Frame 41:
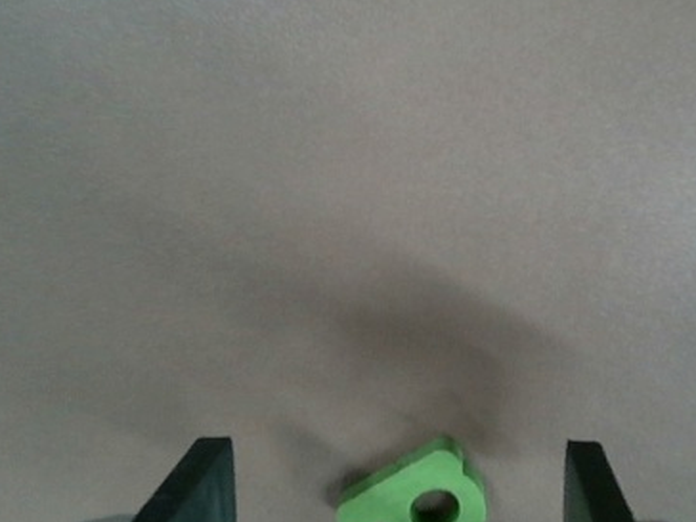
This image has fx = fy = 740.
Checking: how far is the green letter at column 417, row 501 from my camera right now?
17.7 cm

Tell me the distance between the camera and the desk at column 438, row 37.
15.6 cm

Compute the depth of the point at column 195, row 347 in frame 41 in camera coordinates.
17.8 cm

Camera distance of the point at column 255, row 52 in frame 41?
16.2 cm

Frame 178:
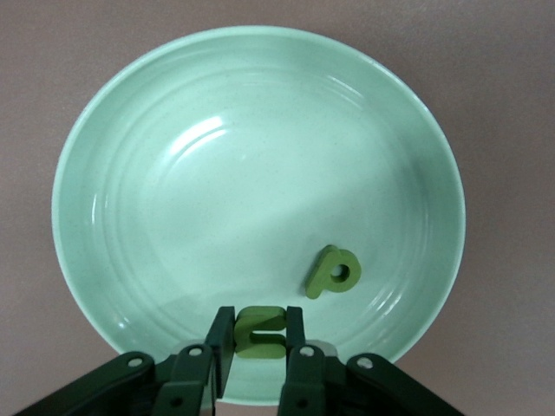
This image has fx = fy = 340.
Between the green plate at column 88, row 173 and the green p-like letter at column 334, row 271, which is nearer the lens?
the green plate

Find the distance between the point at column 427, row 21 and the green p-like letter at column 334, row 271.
13.4 cm

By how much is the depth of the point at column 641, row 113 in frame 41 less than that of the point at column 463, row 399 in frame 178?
8.0 cm

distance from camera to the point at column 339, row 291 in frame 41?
17.1 cm

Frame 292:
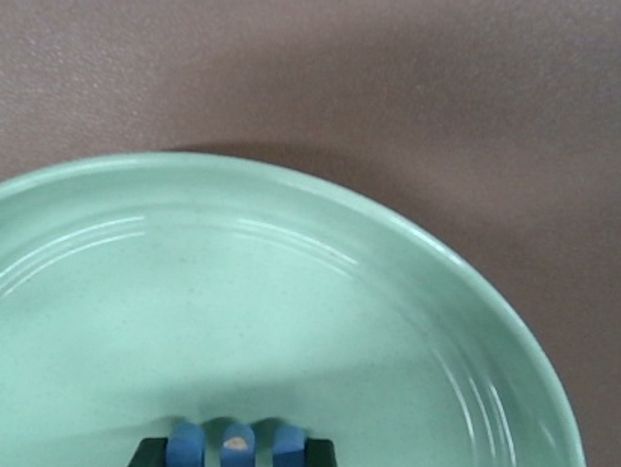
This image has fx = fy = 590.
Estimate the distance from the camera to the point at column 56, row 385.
15.7 cm

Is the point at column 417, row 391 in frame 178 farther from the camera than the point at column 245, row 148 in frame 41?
no

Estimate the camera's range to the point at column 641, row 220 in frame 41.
15.9 cm

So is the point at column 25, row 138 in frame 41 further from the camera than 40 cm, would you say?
no

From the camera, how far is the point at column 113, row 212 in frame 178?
17.8 cm

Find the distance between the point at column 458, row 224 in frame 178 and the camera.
15.8 cm

